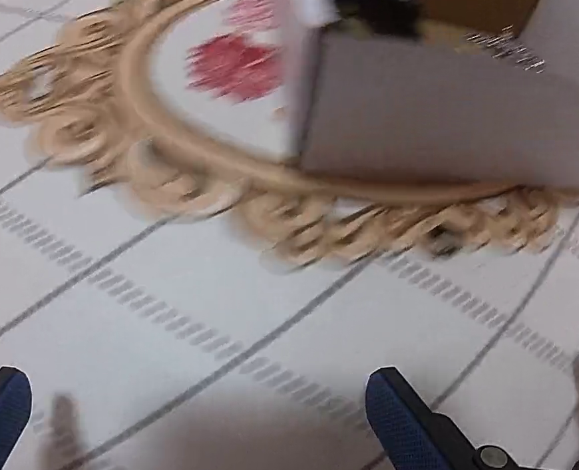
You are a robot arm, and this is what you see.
> How far is the spot at (x=518, y=126) from where the picture was taken?
Around 13.4 centimetres
> Estimate the camera's range to the spot at (x=132, y=69).
Around 17.5 centimetres
> Please compare the spot at (x=522, y=253) and the spot at (x=49, y=319) and say which is nearer to the camera.
The spot at (x=49, y=319)
